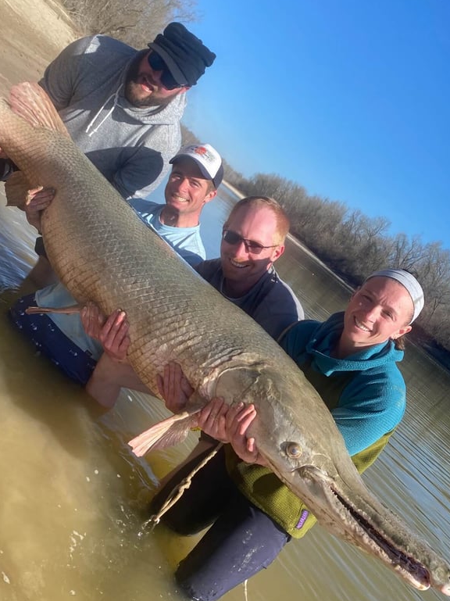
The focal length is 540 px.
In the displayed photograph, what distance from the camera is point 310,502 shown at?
2.30 meters

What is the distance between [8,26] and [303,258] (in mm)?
30293

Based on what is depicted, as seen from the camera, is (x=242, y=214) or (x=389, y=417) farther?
(x=242, y=214)

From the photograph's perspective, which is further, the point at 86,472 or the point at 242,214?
the point at 242,214

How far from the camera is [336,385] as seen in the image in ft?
9.91

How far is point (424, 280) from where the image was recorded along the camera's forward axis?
43165 mm

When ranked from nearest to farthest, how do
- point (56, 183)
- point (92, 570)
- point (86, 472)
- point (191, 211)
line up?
1. point (92, 570)
2. point (86, 472)
3. point (56, 183)
4. point (191, 211)

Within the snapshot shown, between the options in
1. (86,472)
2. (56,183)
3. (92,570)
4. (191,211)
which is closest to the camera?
(92,570)

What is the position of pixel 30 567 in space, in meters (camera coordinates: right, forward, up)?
(-0.77, 2.10, -1.06)

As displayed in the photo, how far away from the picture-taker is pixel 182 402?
2.67 m

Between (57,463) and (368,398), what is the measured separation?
5.30 feet

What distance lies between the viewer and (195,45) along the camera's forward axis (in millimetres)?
4184

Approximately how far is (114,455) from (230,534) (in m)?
0.87

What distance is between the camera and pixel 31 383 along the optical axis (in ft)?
10.2

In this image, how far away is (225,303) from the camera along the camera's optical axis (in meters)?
3.13

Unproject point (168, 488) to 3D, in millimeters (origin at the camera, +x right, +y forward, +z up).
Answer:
(-315, 2977, -1039)

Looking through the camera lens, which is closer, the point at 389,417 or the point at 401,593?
the point at 389,417

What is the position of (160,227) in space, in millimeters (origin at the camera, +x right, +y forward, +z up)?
(-498, 4135, 567)

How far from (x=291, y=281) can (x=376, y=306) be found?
1751cm

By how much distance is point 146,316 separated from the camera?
2.85 meters

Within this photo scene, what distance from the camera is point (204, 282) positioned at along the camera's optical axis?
128 inches

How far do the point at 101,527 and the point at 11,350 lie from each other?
122 centimetres

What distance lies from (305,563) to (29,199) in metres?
3.05
